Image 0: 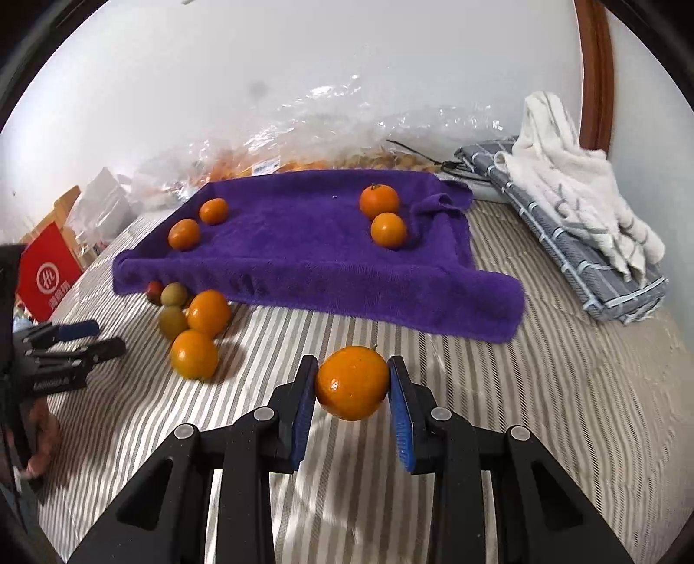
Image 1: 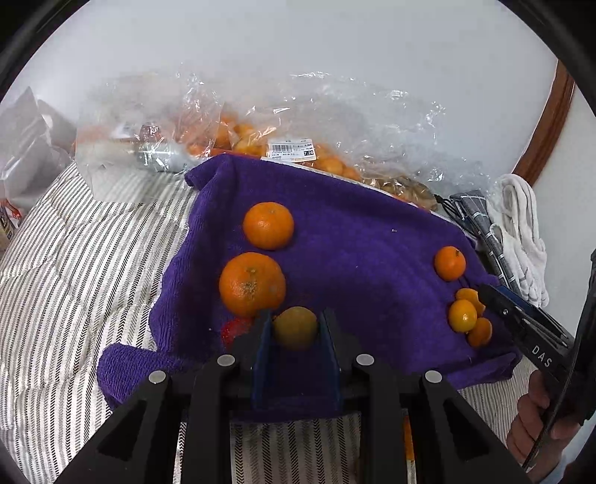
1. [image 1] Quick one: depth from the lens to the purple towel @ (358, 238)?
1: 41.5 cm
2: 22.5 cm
2
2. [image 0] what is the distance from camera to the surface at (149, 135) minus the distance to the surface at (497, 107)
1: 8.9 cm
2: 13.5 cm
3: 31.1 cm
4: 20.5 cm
1
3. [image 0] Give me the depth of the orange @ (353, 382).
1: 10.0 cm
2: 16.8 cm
1
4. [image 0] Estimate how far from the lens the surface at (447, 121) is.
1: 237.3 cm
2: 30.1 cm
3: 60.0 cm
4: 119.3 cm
2
